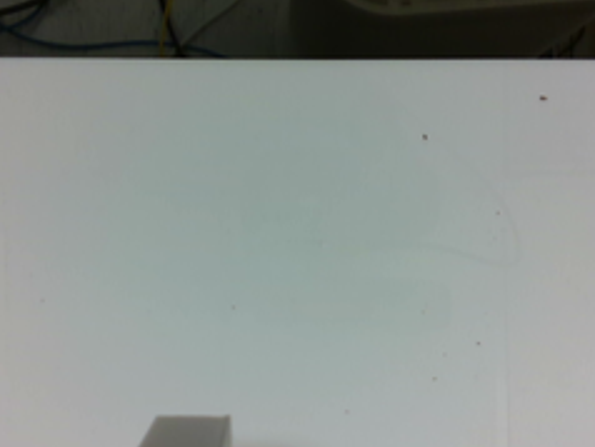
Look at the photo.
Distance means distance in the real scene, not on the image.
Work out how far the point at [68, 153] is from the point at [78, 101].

They're about 2.0 centimetres apart.

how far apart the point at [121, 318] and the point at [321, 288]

Somewhere around 7.8 centimetres.

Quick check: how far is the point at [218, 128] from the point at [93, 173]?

I get 5.1 centimetres.

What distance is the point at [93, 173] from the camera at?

Somewhere near 29.2 centimetres.

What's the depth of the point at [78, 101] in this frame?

The camera is 29.3 centimetres from the point at [78, 101].

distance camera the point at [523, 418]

I'd say 29.7 centimetres.

